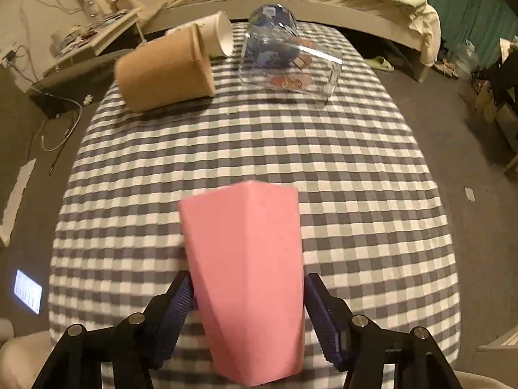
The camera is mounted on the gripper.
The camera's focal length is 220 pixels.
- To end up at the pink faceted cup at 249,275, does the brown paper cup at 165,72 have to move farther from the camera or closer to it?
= closer
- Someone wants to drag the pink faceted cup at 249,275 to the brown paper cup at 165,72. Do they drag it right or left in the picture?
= left
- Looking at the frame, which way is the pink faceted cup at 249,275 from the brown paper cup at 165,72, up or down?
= down
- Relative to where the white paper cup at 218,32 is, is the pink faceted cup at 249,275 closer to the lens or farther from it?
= closer
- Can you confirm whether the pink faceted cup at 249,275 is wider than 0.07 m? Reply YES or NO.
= NO
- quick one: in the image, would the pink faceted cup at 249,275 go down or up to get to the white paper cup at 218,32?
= up
